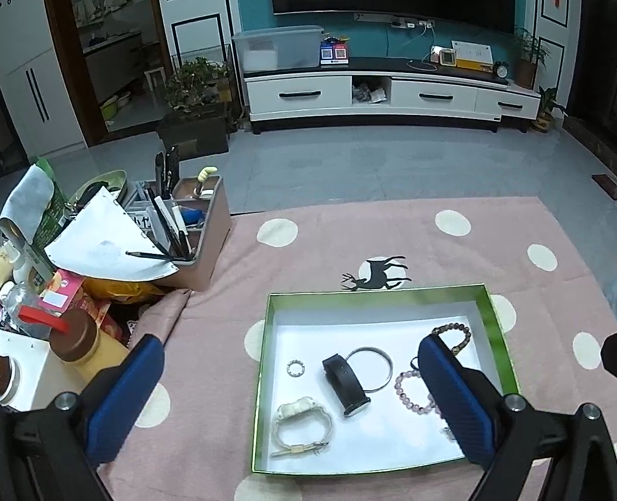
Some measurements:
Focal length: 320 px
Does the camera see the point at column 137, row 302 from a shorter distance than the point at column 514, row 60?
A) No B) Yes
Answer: B) Yes
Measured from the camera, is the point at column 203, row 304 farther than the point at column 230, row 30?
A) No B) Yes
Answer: A) No
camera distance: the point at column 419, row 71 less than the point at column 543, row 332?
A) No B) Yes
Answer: A) No
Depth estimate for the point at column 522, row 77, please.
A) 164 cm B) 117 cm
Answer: A) 164 cm
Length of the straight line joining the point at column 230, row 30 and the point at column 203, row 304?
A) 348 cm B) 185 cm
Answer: B) 185 cm
